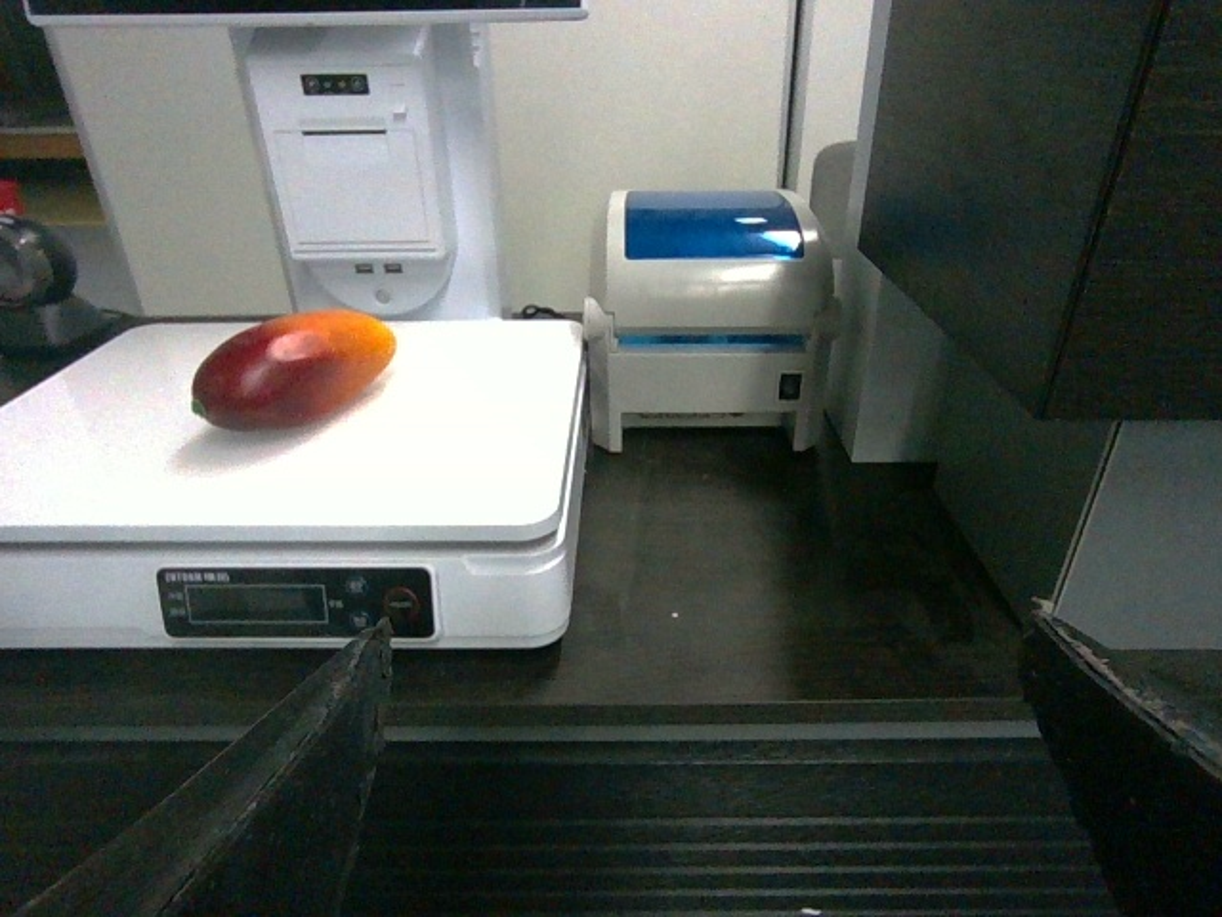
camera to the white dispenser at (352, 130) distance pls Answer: The depth is 56.0 centimeters.
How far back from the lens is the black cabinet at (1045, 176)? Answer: Close to 26.8 centimeters.
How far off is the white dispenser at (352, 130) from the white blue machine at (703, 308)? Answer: Somewhere around 29.0 centimeters.
